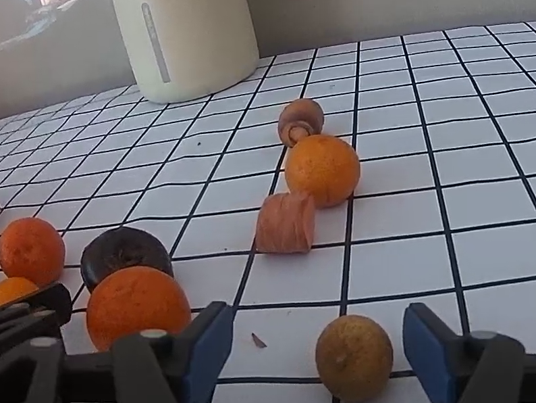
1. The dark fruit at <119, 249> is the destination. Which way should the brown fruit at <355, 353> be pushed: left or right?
left
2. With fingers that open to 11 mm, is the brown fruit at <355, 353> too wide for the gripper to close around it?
yes
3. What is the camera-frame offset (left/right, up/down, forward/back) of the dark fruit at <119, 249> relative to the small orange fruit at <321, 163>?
left by 93 mm, down by 40 mm, back by 33 mm
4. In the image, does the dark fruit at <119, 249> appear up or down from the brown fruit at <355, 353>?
up
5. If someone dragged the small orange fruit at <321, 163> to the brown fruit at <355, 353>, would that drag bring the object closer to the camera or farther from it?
closer
